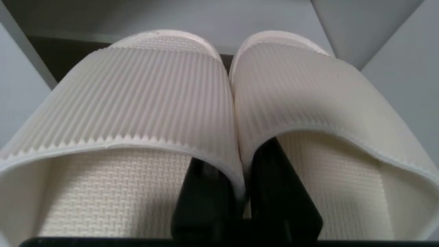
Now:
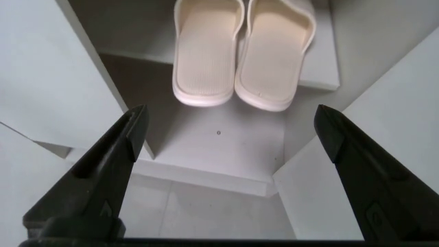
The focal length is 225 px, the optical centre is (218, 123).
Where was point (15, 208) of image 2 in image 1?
out of view
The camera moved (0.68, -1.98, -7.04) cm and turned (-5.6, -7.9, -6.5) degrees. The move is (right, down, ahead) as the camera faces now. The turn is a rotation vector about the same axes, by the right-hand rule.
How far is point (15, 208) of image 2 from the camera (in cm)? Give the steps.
In image 1: out of view, so can't triangulate
Depth: about 48.4 cm
